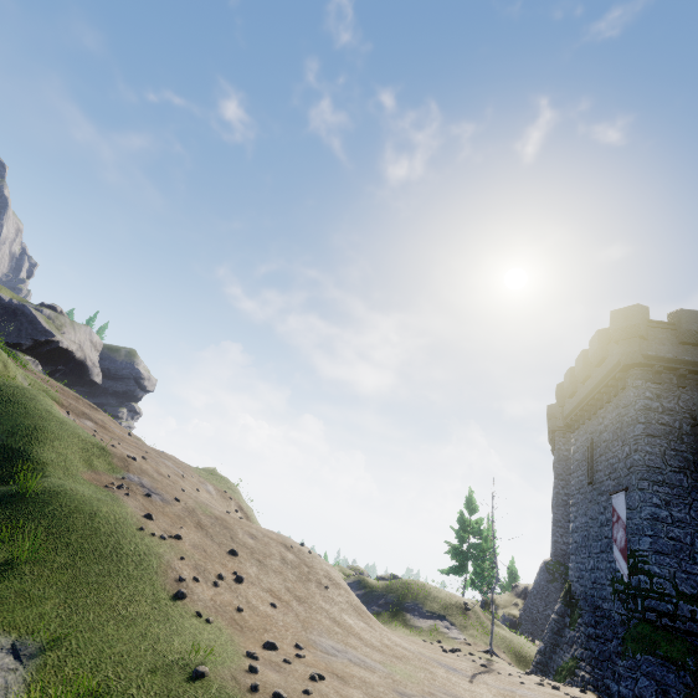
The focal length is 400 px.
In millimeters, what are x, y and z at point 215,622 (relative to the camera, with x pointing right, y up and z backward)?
(-2989, -6100, -8837)

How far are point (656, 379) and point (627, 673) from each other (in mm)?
12372

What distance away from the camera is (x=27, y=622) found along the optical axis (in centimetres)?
669

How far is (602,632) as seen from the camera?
732 inches

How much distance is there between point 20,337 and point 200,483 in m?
48.0

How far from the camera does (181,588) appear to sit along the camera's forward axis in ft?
31.1

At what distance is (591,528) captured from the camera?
22260mm

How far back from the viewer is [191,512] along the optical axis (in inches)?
607

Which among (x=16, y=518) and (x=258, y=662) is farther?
(x=16, y=518)

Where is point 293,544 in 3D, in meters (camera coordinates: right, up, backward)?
(-2.42, -8.45, -17.17)

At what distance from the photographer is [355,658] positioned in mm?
10200

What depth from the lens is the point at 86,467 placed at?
1453 cm

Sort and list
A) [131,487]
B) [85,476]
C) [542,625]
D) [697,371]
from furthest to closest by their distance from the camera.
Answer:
[542,625] > [697,371] > [131,487] > [85,476]

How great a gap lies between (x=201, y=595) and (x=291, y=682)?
342 centimetres

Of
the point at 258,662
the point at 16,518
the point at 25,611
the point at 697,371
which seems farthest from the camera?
the point at 697,371

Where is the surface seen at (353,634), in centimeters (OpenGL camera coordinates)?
(11, -876, -1228)

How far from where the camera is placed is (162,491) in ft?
52.2

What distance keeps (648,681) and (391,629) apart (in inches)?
538

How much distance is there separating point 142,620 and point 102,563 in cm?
216

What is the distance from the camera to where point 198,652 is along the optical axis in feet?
24.3

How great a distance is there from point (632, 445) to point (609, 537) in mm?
4877

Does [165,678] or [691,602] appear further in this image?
[691,602]

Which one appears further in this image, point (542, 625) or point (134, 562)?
point (542, 625)
